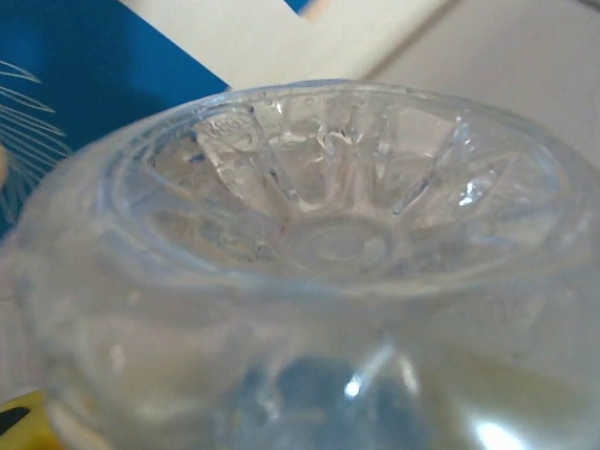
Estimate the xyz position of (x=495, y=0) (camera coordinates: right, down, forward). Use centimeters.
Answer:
(23.3, -26.8, 47.9)

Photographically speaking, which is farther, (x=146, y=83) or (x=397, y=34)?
(x=397, y=34)

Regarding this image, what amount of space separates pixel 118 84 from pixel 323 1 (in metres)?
0.268

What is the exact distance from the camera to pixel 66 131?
0.519m

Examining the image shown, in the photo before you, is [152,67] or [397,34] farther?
[397,34]

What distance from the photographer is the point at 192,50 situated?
0.491 metres

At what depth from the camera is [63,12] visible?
424 millimetres

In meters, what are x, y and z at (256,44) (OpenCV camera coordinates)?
(-0.054, -0.224, 0.507)

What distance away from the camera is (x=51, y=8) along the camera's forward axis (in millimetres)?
419

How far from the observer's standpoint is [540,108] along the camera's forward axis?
1.284 ft

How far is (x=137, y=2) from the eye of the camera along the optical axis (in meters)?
0.437

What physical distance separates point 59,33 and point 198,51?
147 mm

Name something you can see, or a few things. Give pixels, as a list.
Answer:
- bottle (329, 281)

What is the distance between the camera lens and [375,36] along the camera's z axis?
1.785 feet

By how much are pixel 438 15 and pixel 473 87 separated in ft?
0.487

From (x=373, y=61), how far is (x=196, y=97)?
0.818 feet

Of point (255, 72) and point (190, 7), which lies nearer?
point (190, 7)

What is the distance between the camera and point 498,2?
0.475m
